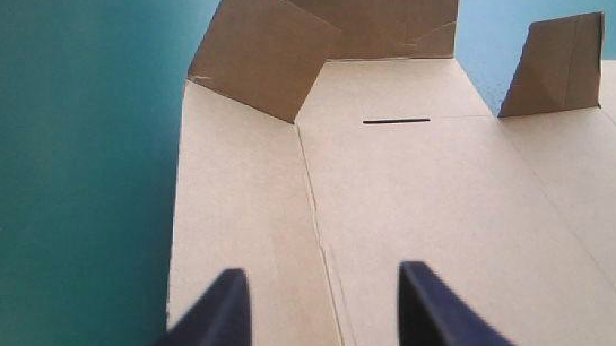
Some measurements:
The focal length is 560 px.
What is the current distance between the fingertips and the box at column 436, row 209? No need to be exact. Don't use digits. Two hundred ninety-six millimetres
